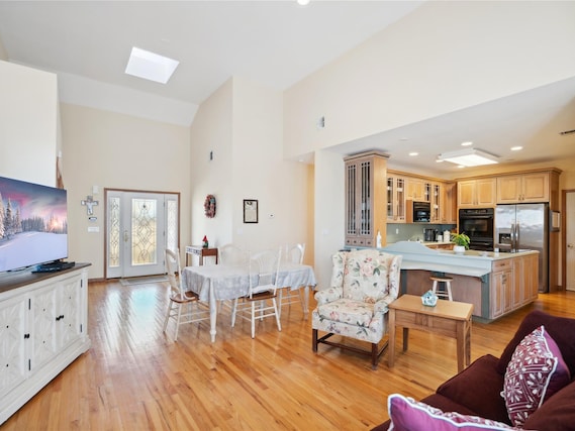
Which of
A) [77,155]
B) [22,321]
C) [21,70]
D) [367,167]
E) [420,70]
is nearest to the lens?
[22,321]

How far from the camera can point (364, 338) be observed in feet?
9.17

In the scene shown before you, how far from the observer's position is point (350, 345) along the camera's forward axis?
3.27 m

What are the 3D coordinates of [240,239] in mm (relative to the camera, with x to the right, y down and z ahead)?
(-896, 459, 5695)

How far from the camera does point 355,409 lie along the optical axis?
2170 mm

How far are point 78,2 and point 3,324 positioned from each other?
12.9ft

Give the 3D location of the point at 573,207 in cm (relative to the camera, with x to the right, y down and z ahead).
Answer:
(583, -17, 604)

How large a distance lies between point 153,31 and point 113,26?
536 millimetres

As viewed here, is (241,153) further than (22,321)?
Yes

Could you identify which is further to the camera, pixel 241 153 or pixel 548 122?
pixel 241 153

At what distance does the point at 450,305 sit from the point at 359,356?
1.02 m

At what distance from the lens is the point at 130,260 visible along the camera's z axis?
7050 mm

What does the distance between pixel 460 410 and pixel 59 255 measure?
3.56m

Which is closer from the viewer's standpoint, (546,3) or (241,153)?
(546,3)

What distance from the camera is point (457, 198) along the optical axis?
753 centimetres

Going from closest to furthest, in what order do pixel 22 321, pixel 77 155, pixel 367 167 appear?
1. pixel 22 321
2. pixel 367 167
3. pixel 77 155

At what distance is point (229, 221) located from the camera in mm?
5654

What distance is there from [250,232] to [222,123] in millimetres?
2253

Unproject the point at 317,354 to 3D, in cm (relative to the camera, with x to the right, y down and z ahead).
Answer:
(31, 143, 306)

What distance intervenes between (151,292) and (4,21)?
4.64 metres

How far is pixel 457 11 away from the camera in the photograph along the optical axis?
10.8ft

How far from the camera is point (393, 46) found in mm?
3998

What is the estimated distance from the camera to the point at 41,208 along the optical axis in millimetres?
2772
